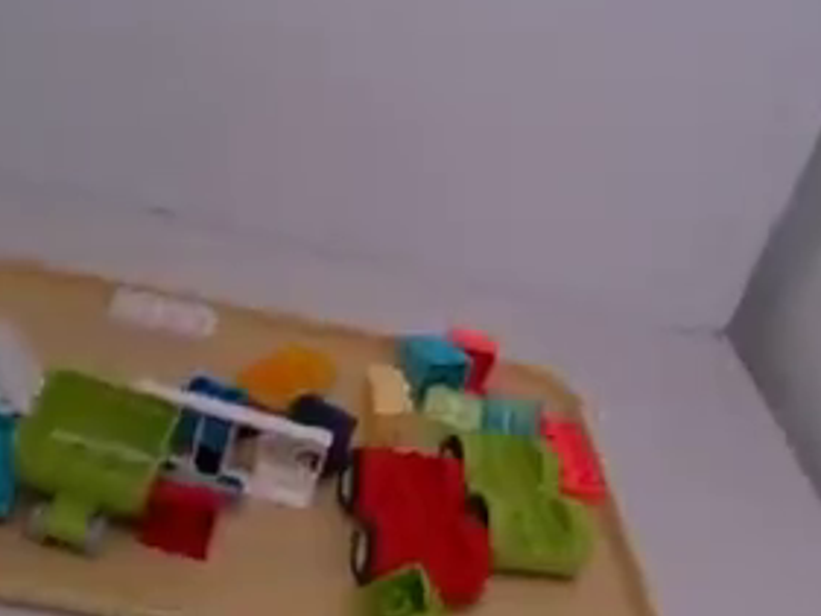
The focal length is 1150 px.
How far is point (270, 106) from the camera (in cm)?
78.6
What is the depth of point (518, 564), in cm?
55.7
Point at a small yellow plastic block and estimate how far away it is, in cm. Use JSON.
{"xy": [293, 372], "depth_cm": 63.7}
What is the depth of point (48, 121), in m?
0.794
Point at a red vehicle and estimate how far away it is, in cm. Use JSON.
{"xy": [410, 503], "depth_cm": 55.4}
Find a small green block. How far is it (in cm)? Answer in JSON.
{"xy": [398, 605], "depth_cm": 50.5}
